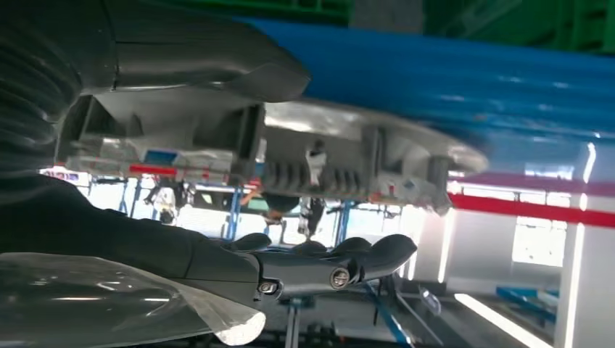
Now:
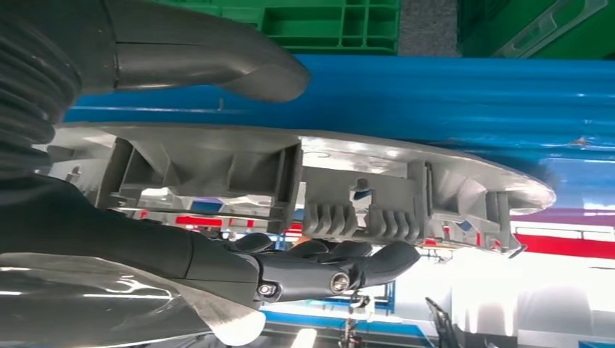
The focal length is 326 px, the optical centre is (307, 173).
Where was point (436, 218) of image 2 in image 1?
[382, 177]
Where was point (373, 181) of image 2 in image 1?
[328, 143]
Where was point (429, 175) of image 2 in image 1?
[381, 140]
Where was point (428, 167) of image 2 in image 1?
[381, 133]
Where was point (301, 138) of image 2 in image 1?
[267, 105]
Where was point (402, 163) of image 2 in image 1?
[356, 127]
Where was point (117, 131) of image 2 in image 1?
hidden
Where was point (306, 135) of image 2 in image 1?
[272, 102]
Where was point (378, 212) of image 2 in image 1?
[331, 171]
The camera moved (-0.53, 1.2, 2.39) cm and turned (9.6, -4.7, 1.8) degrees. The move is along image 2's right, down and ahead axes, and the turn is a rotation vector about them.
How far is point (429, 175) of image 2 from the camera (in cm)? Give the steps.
Match in image 1: (381, 140)
Lens distortion: small
Without the rotation = (381, 140) rotated by (-9.6, 4.7, -1.8) degrees = (409, 192)
Parallax in x = 409 - 429 = -20 px
Pixels from centre = 409 - 307 = 102 px
Depth = (focal length × move right - pixels from centre × move ahead) / parallax = (326 × (-0.53) - 102 × 2.39) / (-20) = (-172.78 - 243.78) / (-20) = -416.56 / (-20) = 20.8 cm
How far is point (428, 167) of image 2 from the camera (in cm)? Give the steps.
Match in image 1: (381, 133)
Lens distortion: small
Without the rotation = (381, 133) rotated by (-9.6, 4.7, -1.8) degrees = (409, 185)
Parallax in x = 409 - 428 = -19 px
Pixels from centre = 409 - 307 = 102 px
Depth = (focal length × move right - pixels from centre × move ahead) / parallax = (326 × (-0.53) - 102 × 2.39) / (-19) = (-172.78 - 243.78) / (-19) = -416.56 / (-19) = 21.9 cm
